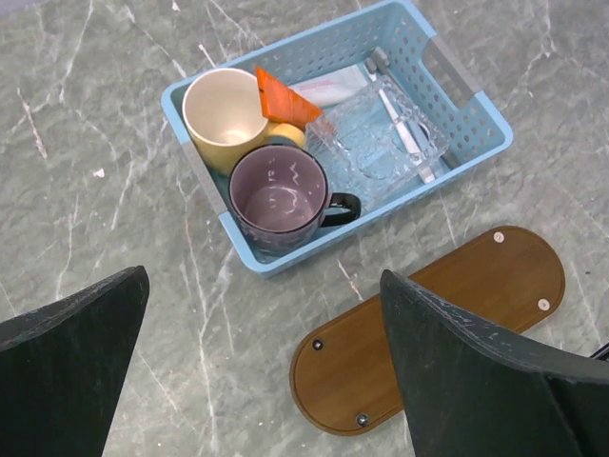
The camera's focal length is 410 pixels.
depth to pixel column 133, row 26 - 51.3 centimeters
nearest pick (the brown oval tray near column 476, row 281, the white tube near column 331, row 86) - The brown oval tray
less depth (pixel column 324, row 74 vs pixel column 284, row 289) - Pixel column 284, row 289
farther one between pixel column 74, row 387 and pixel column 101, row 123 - Pixel column 101, row 123
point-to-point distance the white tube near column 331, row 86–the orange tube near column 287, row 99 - 12.8 centimeters
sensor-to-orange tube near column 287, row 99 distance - 38.1 centimeters
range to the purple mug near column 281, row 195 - 42.1 centimeters
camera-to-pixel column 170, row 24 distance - 52.0 centimeters
